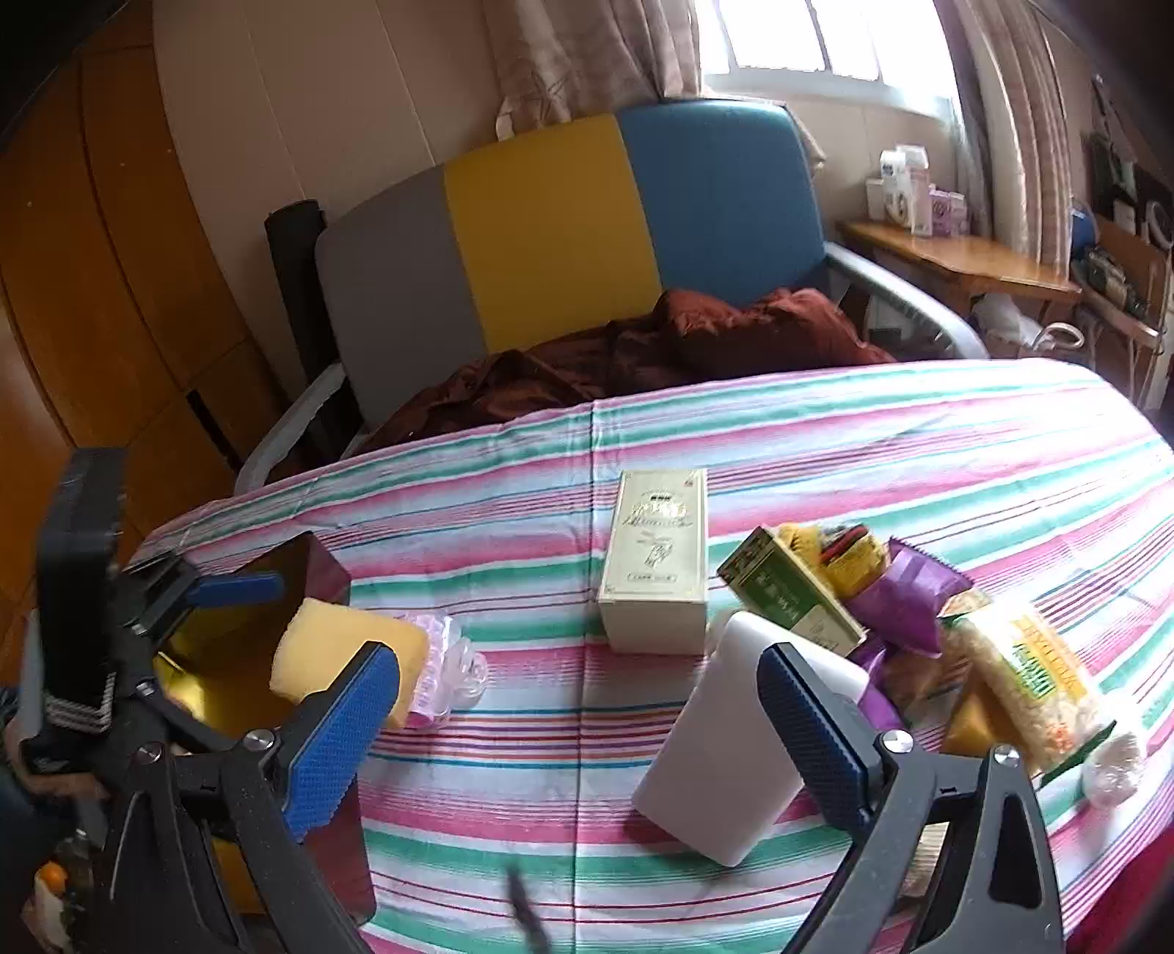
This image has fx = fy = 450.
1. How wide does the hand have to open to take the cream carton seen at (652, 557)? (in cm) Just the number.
5.1
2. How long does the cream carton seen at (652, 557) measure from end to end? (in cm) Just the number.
10.6
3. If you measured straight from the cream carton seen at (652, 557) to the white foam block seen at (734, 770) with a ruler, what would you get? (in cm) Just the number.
11.1
